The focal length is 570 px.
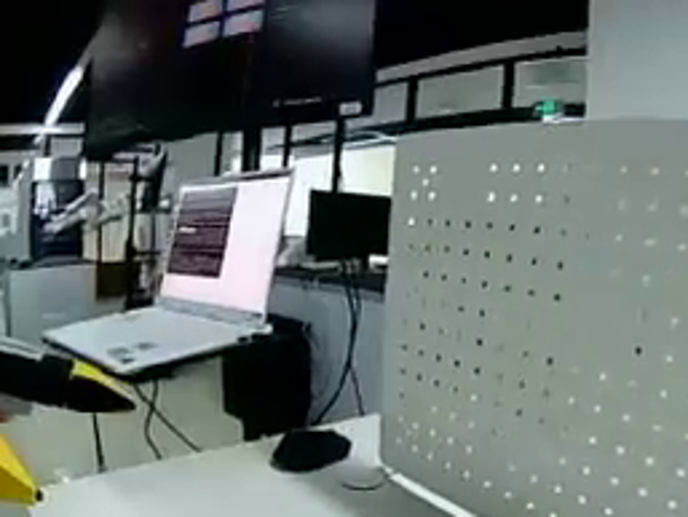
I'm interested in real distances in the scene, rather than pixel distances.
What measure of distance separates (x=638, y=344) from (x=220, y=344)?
0.556 metres

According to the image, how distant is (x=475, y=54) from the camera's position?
171.32 inches

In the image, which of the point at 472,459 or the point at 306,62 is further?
the point at 306,62

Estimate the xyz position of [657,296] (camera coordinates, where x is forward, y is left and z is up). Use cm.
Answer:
(34.8, -21.3, -1.8)

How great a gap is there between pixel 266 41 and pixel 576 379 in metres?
0.639

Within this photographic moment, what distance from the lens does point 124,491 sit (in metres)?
0.540

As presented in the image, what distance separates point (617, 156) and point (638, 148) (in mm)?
19

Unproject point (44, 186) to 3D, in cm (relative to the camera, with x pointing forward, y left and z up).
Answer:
(535.1, 313.3, 89.7)

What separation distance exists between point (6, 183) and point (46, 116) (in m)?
0.796

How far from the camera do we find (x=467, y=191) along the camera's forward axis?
1.662 feet

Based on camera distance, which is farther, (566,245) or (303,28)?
(303,28)

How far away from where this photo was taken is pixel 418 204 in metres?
0.561

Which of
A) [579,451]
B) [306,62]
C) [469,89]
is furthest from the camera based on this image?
[469,89]

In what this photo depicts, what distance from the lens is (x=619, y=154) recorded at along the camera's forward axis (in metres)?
0.375

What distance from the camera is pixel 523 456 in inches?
17.39

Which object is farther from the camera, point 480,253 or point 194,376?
point 194,376

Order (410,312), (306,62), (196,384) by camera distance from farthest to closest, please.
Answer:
(196,384), (306,62), (410,312)

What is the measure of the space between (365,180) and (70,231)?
110.75 inches

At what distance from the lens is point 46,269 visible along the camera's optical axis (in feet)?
13.089

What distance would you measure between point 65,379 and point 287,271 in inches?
111.68

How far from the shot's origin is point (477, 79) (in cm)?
444.9

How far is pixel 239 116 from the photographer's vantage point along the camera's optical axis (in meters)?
0.816

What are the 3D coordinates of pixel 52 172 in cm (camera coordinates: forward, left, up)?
(540.4, 306.8, 103.5)
